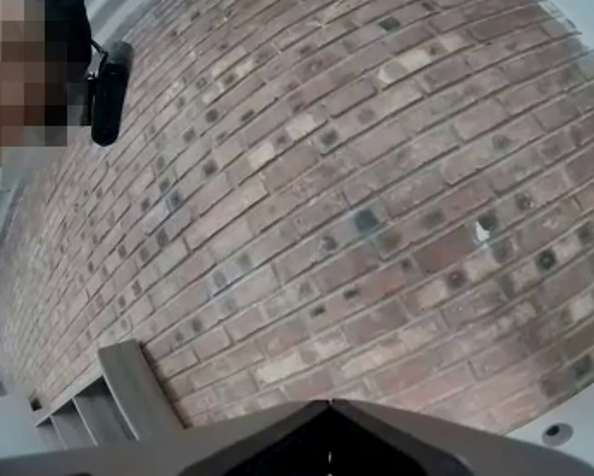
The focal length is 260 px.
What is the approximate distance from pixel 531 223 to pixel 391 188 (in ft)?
0.858

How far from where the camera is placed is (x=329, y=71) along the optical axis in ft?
1.666

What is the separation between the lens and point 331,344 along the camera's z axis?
0.465 meters

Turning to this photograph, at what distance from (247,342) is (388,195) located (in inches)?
16.09

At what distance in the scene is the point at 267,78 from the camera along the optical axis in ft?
1.827

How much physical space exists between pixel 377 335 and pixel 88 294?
90.1 cm

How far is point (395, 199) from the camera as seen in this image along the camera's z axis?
446mm

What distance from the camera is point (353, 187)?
0.472m

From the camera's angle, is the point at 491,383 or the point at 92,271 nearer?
the point at 491,383

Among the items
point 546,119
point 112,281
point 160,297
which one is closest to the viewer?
point 546,119

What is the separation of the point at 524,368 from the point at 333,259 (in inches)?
16.51

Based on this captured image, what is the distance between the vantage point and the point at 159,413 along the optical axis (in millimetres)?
544

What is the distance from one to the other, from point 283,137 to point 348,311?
368 millimetres

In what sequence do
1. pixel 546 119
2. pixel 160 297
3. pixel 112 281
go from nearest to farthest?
pixel 546 119, pixel 160 297, pixel 112 281

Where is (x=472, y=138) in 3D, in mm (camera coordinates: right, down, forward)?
(310, -189, 405)

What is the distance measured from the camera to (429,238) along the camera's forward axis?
1.377 ft

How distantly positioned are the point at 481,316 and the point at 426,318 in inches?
3.96

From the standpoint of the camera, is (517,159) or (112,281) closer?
(517,159)

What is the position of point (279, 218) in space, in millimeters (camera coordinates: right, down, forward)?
(-34, -39, 518)

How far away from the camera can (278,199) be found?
1.714ft

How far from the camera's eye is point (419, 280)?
42.0 centimetres

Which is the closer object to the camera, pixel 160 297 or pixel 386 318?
pixel 386 318

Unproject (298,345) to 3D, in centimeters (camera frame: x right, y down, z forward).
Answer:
(0.1, 21.1, 48.7)
